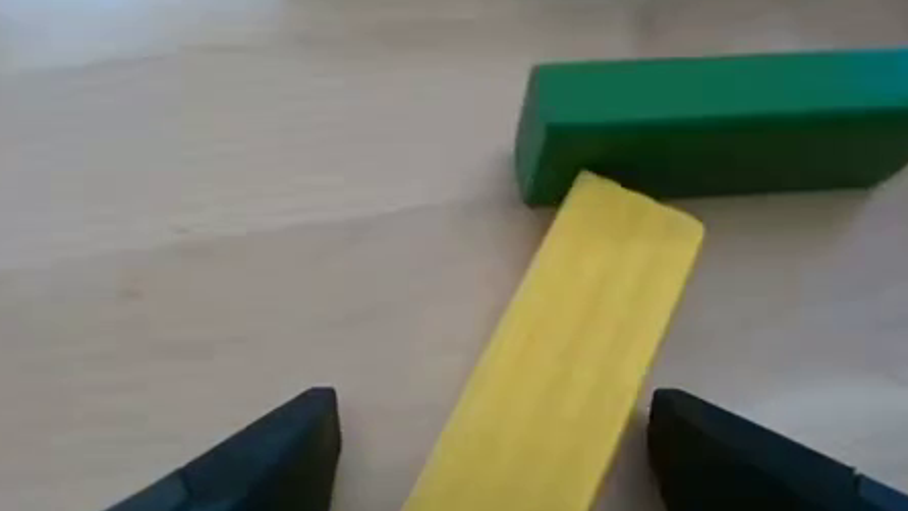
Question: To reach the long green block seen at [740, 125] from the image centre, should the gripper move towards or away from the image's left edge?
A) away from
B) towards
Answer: A

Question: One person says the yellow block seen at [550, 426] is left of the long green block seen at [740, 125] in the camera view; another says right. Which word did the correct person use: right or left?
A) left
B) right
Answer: A

